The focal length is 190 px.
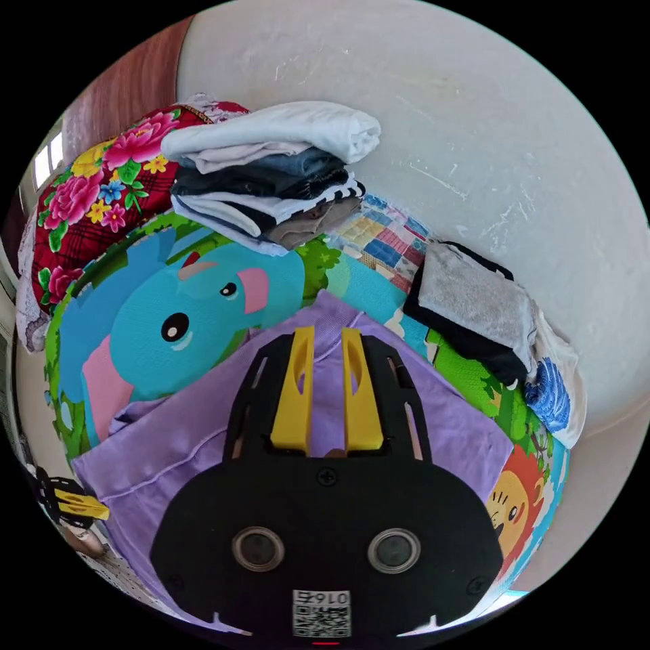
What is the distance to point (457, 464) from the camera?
0.496 ft

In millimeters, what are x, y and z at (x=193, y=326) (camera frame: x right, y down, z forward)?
(-183, -4, 222)

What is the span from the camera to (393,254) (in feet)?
1.228

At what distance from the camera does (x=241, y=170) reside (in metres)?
0.209

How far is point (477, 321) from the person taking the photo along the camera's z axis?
243 mm

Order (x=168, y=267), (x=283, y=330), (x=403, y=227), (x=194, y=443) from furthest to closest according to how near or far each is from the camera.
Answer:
(x=403, y=227), (x=168, y=267), (x=283, y=330), (x=194, y=443)

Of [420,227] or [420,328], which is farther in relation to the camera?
[420,227]

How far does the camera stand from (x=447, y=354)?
267 mm

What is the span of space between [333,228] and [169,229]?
37.8 centimetres

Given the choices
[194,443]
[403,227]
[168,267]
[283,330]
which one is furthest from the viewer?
[403,227]

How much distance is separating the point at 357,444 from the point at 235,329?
0.729 ft

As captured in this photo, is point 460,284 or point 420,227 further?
point 420,227

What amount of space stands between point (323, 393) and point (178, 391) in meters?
0.173

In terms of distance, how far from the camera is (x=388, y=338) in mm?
220

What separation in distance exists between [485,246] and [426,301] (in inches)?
13.98

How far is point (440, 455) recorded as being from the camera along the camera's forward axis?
6.31 inches

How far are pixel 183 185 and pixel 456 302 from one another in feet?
1.771

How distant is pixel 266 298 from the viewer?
0.864ft

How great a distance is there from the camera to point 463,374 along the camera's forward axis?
25.4 centimetres

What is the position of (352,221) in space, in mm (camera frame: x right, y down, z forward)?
(59, -256, 409)

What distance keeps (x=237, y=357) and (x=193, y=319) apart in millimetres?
100

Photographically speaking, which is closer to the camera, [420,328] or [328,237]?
[420,328]

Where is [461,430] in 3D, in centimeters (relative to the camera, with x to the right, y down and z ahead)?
(15.7, 11.8, 17.1)
